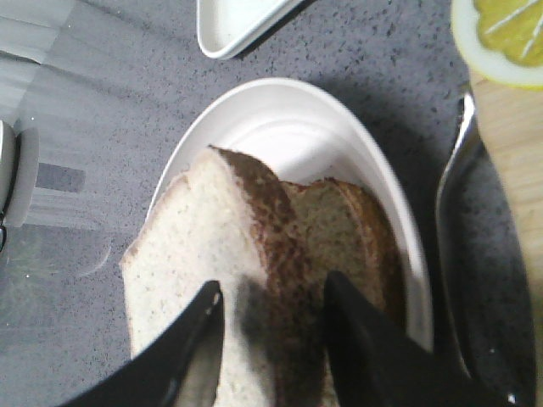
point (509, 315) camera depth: 12 cm
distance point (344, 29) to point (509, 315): 13 cm
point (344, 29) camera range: 19 cm
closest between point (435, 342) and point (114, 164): point (435, 342)
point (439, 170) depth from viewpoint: 14 cm
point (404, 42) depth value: 16 cm
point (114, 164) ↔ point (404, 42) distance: 30 cm
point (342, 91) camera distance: 18 cm
